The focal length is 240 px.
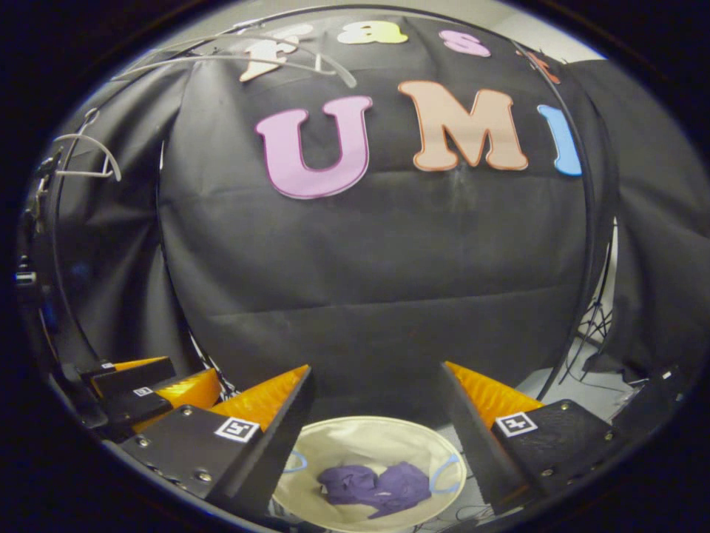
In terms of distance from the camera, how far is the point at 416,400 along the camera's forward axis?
23.63 inches

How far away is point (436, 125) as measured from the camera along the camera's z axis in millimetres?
447

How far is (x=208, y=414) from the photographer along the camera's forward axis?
6.4 centimetres

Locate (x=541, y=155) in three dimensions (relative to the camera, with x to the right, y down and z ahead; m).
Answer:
(0.520, -0.370, 0.440)

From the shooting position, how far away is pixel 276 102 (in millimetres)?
471

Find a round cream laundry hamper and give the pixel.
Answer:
(372,440)

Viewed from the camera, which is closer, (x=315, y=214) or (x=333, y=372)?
(x=315, y=214)

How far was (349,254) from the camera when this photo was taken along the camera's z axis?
52.2cm

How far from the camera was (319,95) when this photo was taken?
45.8 centimetres

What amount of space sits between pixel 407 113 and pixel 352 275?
46.7cm

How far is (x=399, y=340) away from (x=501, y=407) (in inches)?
19.57

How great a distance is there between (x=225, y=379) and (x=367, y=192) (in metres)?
0.709

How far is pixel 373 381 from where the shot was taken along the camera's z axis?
1.916 feet

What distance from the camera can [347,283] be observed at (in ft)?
1.746

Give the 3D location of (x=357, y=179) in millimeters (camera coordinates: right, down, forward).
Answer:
(3, -220, 495)

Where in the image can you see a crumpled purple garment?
(372, 485)

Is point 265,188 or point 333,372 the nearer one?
point 265,188

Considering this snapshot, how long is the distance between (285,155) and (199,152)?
0.249 metres
